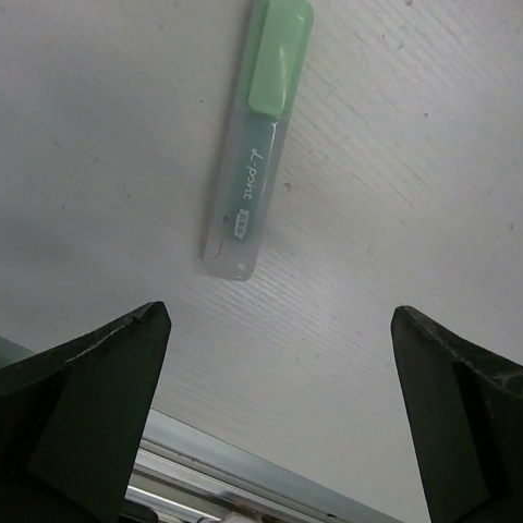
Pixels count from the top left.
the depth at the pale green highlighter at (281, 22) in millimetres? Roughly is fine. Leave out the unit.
166
